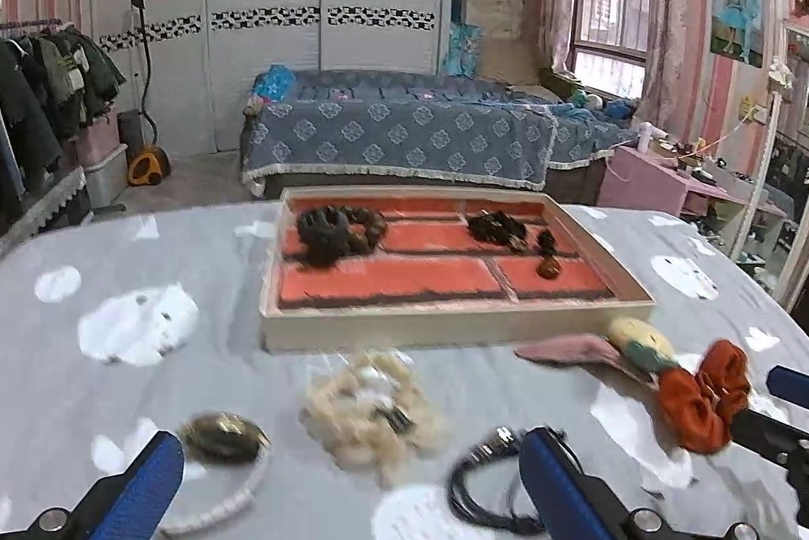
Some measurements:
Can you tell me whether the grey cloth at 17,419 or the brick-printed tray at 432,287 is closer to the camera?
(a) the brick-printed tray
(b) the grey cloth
b
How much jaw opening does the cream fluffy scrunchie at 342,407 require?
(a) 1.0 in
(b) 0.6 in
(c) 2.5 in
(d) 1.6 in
c
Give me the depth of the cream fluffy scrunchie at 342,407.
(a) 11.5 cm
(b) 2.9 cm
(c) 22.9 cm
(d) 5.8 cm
c
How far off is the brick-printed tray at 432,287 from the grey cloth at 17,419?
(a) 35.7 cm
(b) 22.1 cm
a
